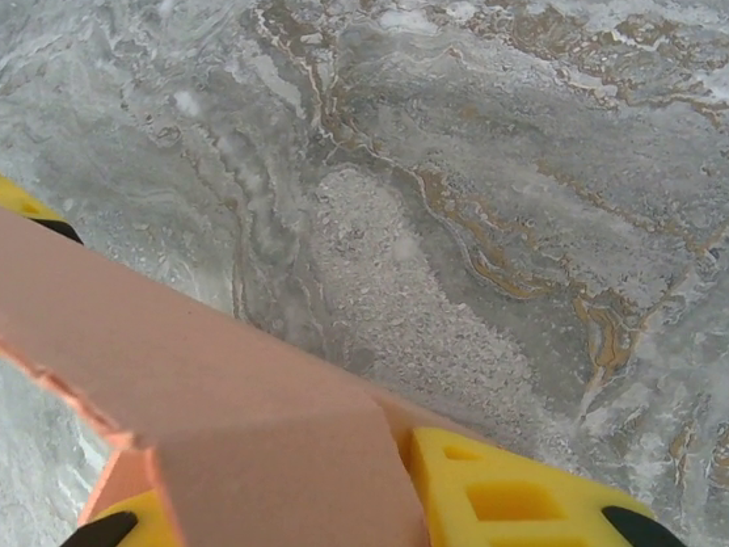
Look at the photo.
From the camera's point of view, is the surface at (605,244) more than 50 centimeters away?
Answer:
no
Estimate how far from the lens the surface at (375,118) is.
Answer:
~27.1 centimeters
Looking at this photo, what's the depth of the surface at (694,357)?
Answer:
~17.9 centimeters
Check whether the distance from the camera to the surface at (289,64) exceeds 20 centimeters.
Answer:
yes
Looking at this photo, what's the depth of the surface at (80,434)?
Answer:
~28.8 centimeters
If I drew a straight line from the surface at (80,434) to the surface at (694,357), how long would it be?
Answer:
~30.3 centimeters
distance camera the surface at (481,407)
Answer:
~20.4 centimeters
